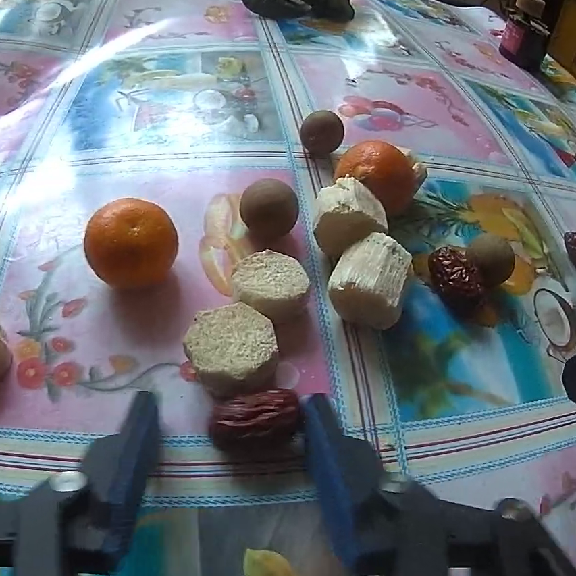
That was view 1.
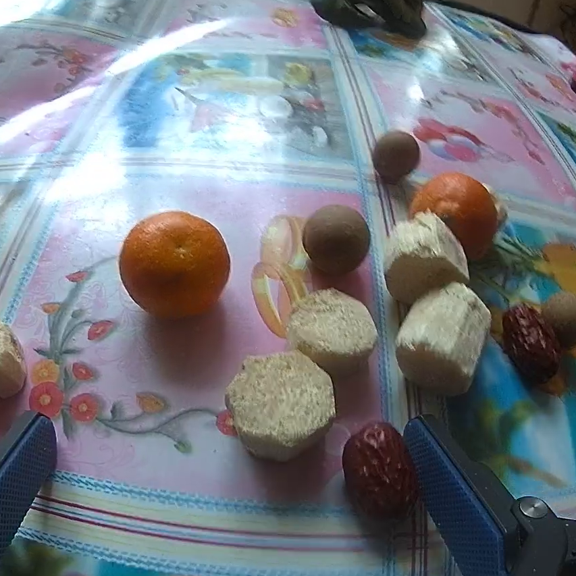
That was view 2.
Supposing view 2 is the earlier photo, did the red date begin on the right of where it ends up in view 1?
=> yes
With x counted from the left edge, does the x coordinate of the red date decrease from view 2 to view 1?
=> yes
